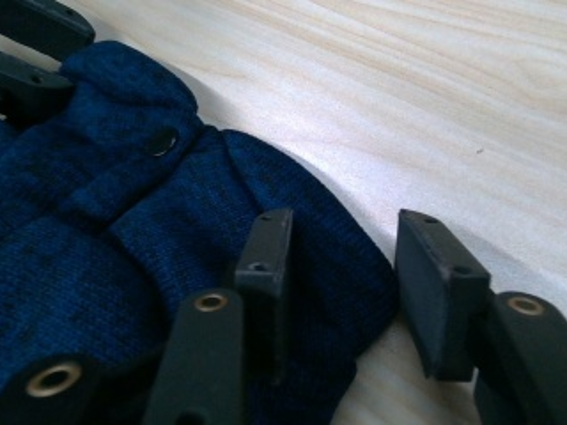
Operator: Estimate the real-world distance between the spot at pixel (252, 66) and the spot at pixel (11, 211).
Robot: Best guess: 10.3 cm.
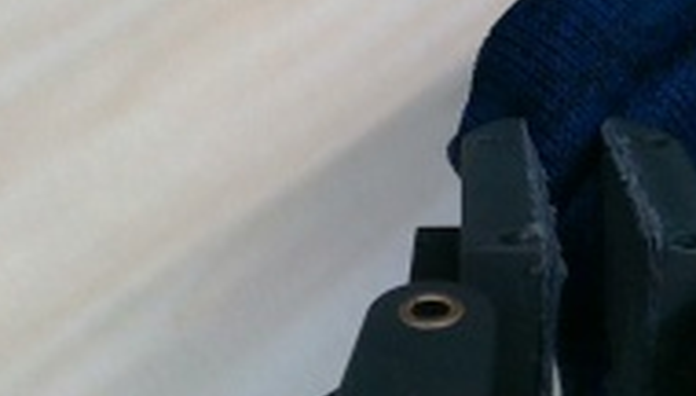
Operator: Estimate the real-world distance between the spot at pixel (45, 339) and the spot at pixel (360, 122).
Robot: Best guess: 10.0 cm.
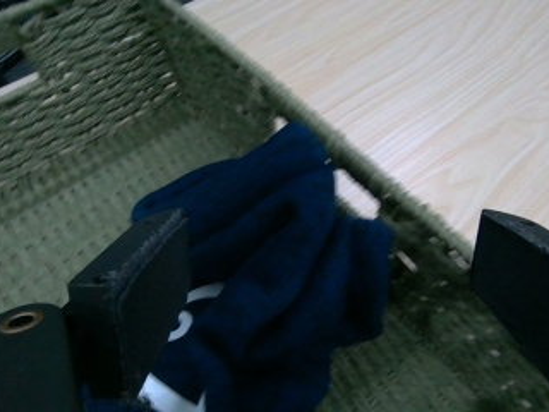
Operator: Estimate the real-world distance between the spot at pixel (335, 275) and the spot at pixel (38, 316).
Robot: Best guess: 11.2 cm.
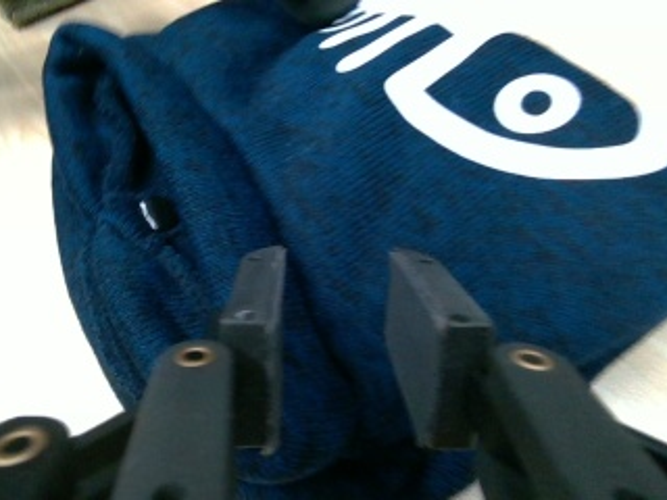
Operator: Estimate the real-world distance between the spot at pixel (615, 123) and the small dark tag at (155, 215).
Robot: Best guess: 14.7 cm.
